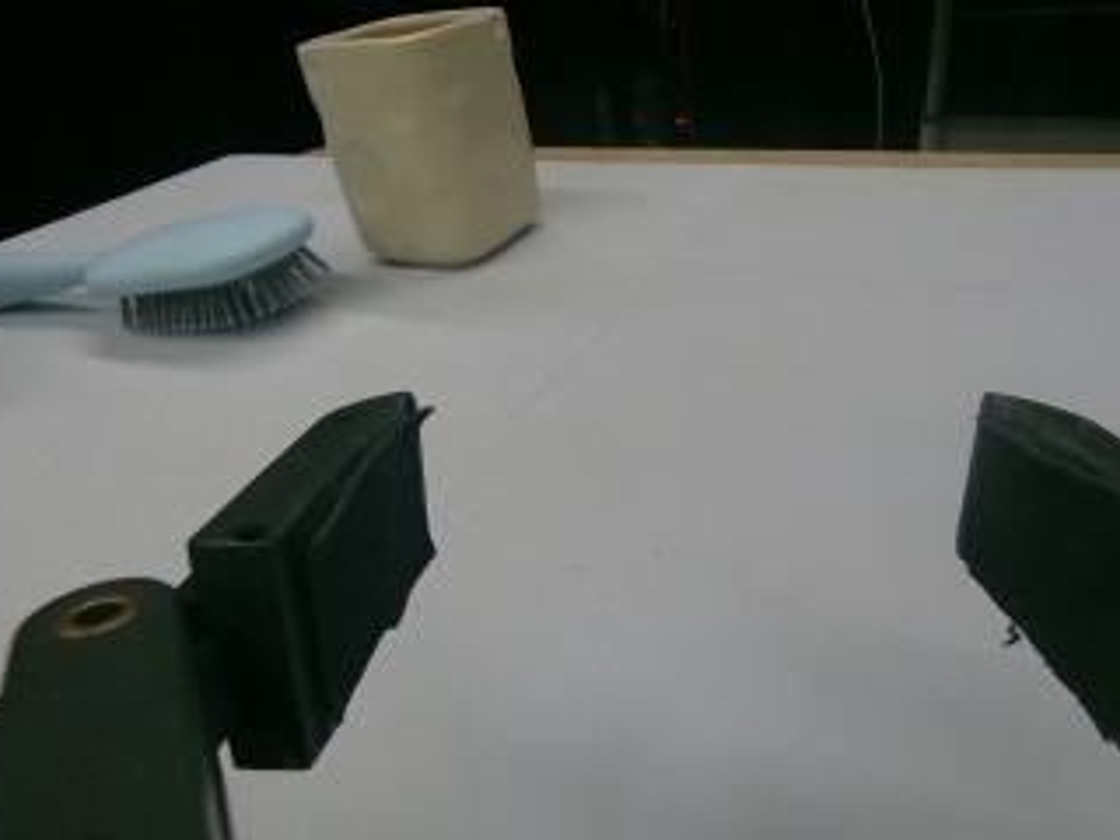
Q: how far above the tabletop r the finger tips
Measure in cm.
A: 7.2
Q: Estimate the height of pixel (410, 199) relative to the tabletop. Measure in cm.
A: 3.8
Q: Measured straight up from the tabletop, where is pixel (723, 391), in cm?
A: 0.0
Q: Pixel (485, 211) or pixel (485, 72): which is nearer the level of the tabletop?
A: pixel (485, 211)
